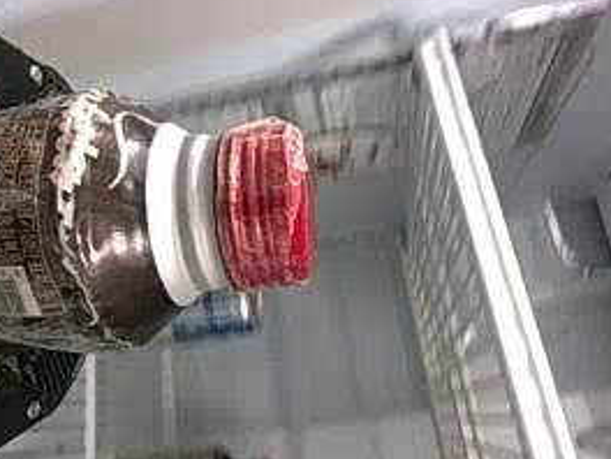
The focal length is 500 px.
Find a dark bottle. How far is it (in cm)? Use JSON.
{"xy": [47, 221], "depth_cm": 10.2}
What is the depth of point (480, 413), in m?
0.302
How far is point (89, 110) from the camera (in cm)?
10.9
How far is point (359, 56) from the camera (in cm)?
28.7
